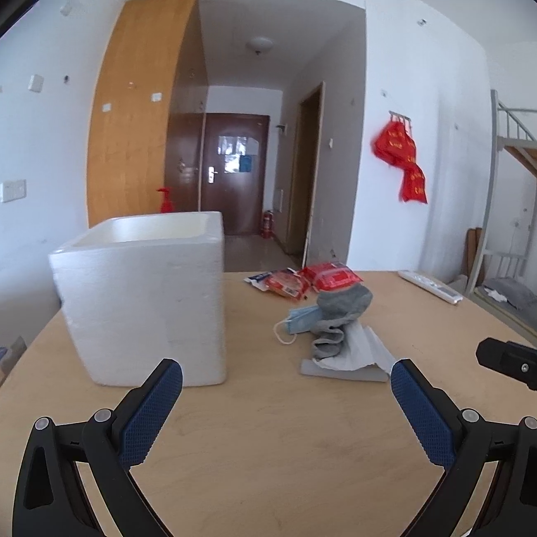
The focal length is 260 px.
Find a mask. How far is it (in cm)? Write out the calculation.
Location: (301, 319)
Edge pixels: (289, 311), (304, 332)
Size in the image = sqrt((304 - 289)**2 + (332 - 311)**2) = 26 px
Actual size ~ 3.8 cm
Distance from the camera = focal length * actual size / size in the image = 260 * 3.8 / 26 = 38.0 cm
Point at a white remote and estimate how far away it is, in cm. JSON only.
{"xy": [441, 291], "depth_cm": 52.1}
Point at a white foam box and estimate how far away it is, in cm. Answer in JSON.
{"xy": [138, 284], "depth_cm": 18.9}
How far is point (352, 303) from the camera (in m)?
0.330
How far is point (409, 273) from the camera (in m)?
0.614
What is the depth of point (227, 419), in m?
0.219
